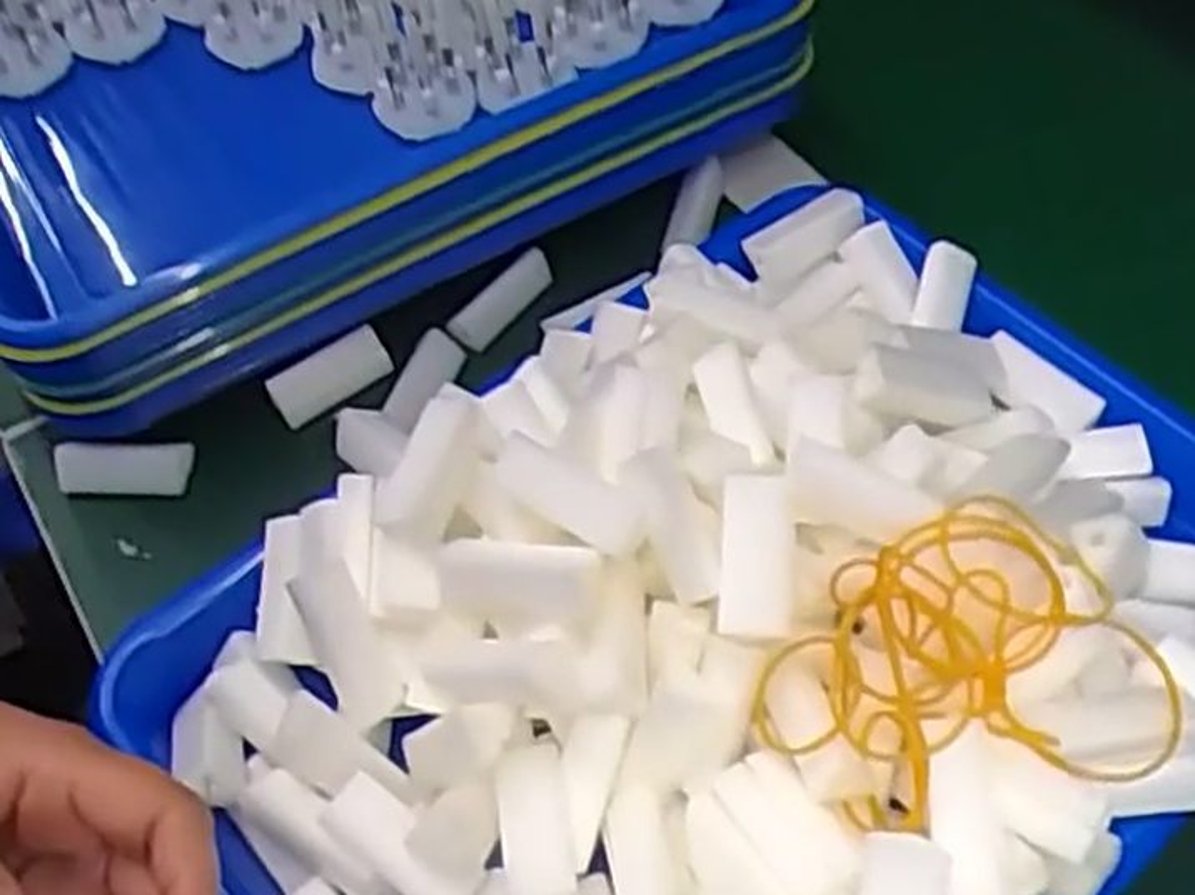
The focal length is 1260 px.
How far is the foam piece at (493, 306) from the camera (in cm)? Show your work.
Opposite edges: (458, 341), (547, 259)
Real size ≈ 4.8 cm
Size in pixels = √((547 − 458)² + (341 − 259)²) = 121 px
Depth = focal length × real size / size in pixels = 1260 × 4.8 / 121 = 50.0 cm
